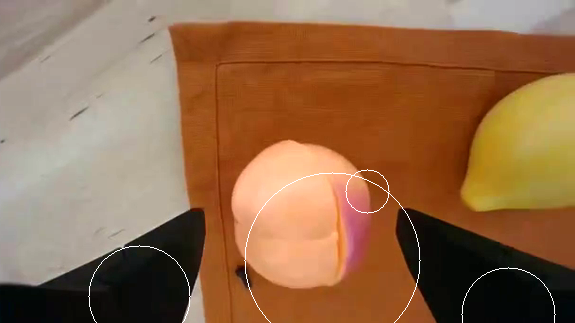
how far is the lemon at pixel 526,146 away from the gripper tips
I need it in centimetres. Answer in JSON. {"value_cm": 8}
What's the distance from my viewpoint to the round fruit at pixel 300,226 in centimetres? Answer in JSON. {"value_cm": 9}
